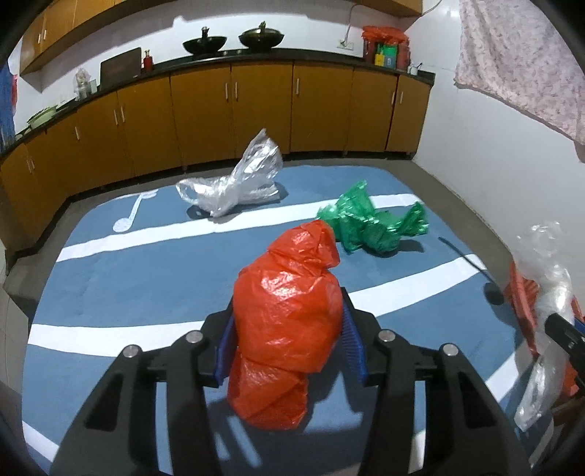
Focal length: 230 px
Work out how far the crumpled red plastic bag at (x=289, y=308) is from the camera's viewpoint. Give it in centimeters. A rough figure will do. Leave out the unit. 9
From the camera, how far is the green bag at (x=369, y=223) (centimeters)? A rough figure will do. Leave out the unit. 20
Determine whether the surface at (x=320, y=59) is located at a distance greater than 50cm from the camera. yes
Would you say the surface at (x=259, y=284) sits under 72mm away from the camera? no
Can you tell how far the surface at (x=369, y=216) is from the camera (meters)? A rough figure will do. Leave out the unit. 0.20
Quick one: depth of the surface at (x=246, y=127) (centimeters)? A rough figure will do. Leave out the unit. 127
